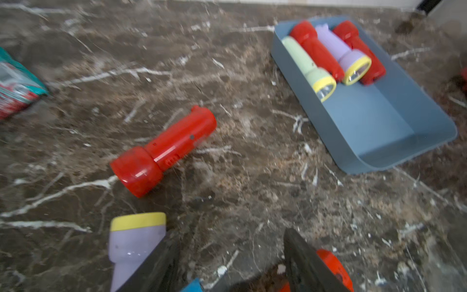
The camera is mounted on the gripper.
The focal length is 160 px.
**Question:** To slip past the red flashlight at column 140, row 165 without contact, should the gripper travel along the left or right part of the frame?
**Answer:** right

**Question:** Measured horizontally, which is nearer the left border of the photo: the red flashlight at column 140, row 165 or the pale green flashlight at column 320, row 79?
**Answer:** the red flashlight

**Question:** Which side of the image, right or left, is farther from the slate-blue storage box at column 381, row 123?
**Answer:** left

